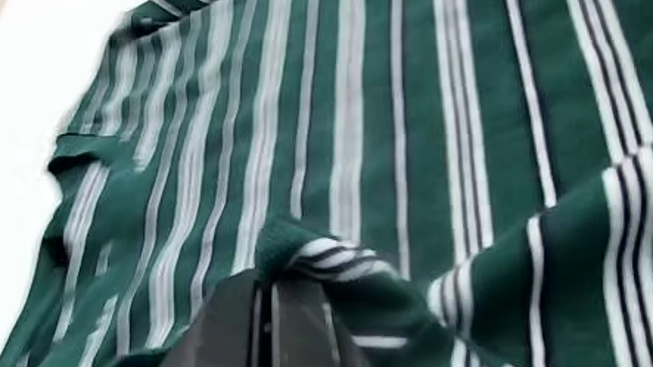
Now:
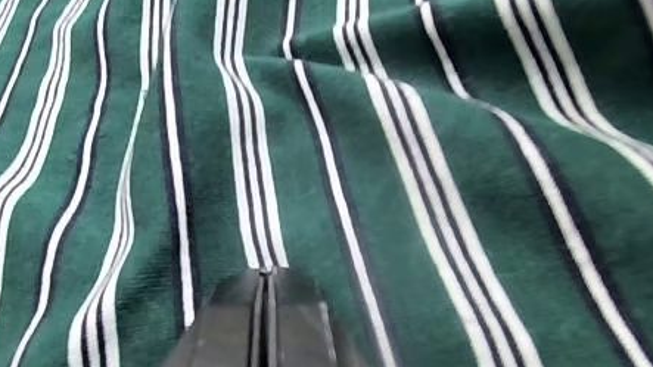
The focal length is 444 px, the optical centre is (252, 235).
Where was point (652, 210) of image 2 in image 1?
out of view
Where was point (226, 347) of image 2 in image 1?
on the gripper
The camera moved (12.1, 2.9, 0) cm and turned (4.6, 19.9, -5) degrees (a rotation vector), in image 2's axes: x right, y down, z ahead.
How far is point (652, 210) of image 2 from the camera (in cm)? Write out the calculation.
Same point in image 1: out of view, so can't triangulate
Depth by eye ≈ 8.8 cm
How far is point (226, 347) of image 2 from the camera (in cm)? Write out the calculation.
Same point in image 1: it moves with the camera, so can't triangulate
Depth by eye ≈ 6.8 cm
